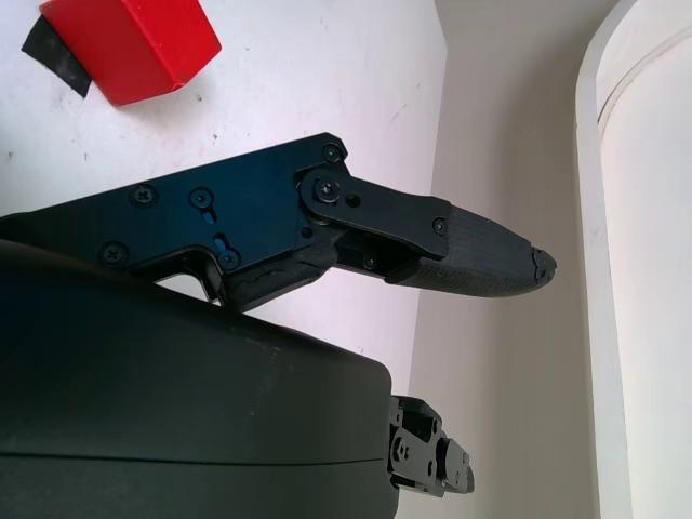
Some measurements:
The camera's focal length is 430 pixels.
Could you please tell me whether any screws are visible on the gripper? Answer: Yes, several screws are visible on the gripper.
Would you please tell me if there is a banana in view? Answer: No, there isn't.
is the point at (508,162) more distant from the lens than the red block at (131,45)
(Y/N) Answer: Y
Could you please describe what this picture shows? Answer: A black robotic gripper with jointed fingers is seen close up over a white surface, with a red block and a small dark piece near the top left corner.
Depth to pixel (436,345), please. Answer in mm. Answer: 781
